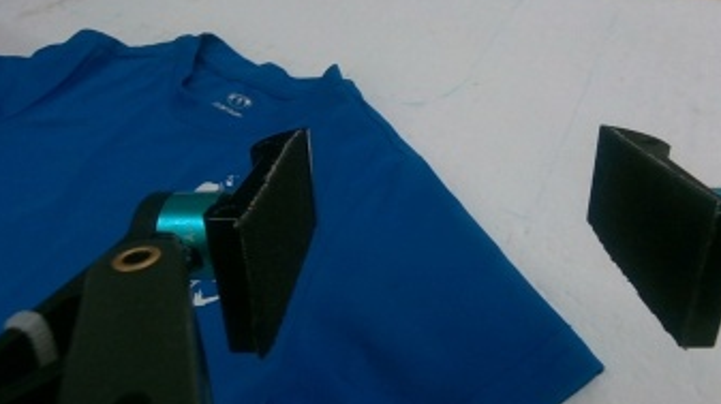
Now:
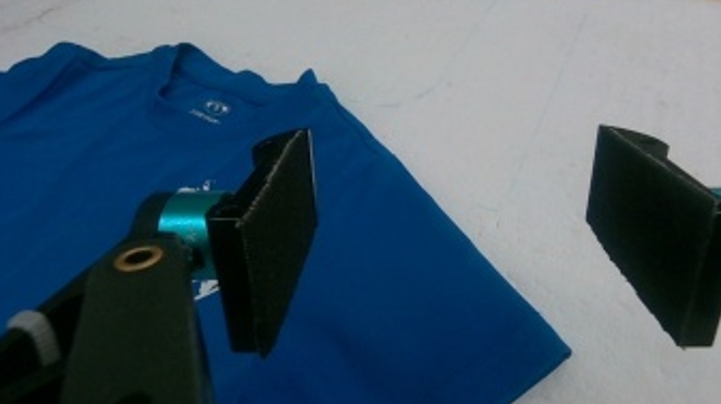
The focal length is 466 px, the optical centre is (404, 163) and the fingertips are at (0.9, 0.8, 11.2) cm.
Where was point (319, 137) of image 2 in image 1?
[343, 135]
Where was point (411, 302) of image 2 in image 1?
[438, 310]
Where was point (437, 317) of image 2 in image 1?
[465, 326]
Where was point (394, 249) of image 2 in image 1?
[421, 254]
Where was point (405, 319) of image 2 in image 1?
[432, 327]
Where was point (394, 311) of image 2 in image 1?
[420, 318]
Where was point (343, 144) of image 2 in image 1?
[368, 143]
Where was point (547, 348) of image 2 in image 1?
[579, 363]
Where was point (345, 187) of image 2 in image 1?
[371, 187]
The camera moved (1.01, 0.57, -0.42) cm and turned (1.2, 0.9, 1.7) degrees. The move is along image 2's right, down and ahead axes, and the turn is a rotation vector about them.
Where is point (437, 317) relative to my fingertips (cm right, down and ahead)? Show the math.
Match in image 1: (465, 326)
Lens distortion: small
With the camera's turn undone = (465, 326) rotated by (-1.2, -0.9, -1.7) degrees = (463, 335)
Shift in x = 463 - 437 = 26 px
Pixels from centre = 463 - 404 = 59 px
Depth = (focal length * move right - pixels from centre * move ahead) / shift = (466 * 1.01 - 59 * (-0.42)) / 26 = (470.66 - (-24.78)) / 26 = 495.44 / 26 = 19.1 cm
Right of the camera = (x - centre x) * depth / focal length = (437 - 404) * 19.1 / 466 = 1.4 cm
Down from the camera = (y - centre y) * depth / focal length = (317 - 163) * 19.1 / 466 = 6.3 cm
From the fingertips = (right, down, depth) - fingertips = (1.4, 6.3, 19.1) - (0.9, 0.8, 11.2) = (0.5, 5.5, 7.9) cm
If I closed now, would that point be between the fingertips? no
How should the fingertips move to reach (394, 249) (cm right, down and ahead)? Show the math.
Match in image 1: (421, 254)
Lens distortion: small
With the camera's turn undone = (421, 254) rotated by (-1.2, -0.9, -1.7) degrees = (417, 264)
Shift in x = 417 - 394 = 23 px
Pixels from centre = 417 - 404 = 13 px
Depth = (focal length * move right - pixels from centre * move ahead) / shift = (466 * 1.01 - 13 * (-0.42)) / 23 = (470.66 - (-5.46)) / 23 = 476.12 / 23 = 20.7 cm
Right of the camera = (x - centre x) * depth / focal length = (394 - 404) * 20.7 / 466 = -0.4 cm
Down from the camera = (y - centre y) * depth / focal length = (249 - 163) * 20.7 / 466 = 3.8 cm
From the fingertips = (right, down, depth) - fingertips = (-0.4, 3.8, 20.7) - (0.9, 0.8, 11.2) = (-1.3, 3.0, 9.5) cm
If I closed now, would that point be between the fingertips? no
